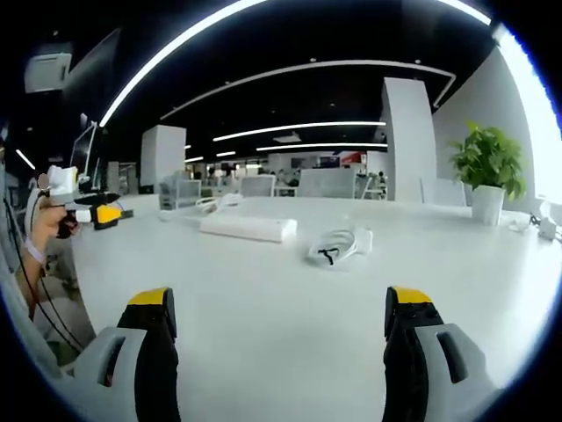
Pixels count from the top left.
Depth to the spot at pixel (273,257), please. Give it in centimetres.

27.6

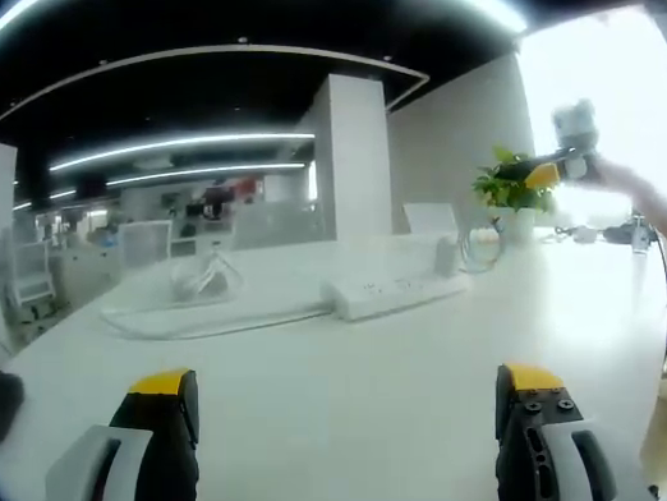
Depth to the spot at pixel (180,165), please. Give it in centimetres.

381.5

